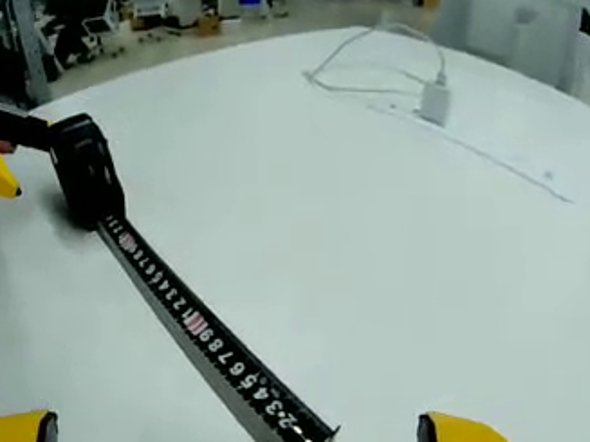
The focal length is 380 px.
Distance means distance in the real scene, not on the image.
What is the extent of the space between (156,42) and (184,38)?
0.315 m

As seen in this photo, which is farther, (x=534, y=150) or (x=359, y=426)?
(x=534, y=150)

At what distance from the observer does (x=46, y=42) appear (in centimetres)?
279.0

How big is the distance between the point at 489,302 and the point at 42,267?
13.23 inches

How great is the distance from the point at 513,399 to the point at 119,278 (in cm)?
27.3

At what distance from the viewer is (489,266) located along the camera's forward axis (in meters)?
0.275

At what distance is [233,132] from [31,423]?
15.26 inches

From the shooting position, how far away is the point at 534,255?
0.286 meters

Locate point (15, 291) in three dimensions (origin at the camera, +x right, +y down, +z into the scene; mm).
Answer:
(-207, 53, 227)

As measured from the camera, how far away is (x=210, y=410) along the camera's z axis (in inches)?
7.04

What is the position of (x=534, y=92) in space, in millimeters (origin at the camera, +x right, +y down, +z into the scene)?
(539, -277, 690)

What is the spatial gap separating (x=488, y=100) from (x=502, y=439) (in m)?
0.641

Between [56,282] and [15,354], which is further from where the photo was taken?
[56,282]

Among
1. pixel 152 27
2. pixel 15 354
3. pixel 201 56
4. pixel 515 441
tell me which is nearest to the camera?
pixel 515 441

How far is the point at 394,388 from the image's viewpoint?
19.5cm

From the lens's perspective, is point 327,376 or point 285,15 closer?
point 327,376

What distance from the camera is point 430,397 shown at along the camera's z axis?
0.190 meters

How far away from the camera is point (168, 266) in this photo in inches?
9.63

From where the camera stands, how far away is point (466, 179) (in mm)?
373

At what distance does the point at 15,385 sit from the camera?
170 mm

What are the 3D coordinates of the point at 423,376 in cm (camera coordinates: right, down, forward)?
(7.7, 8.8, 20.1)

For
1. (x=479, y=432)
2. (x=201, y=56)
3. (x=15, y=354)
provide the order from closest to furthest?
1. (x=479, y=432)
2. (x=15, y=354)
3. (x=201, y=56)

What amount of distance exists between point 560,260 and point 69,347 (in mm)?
389
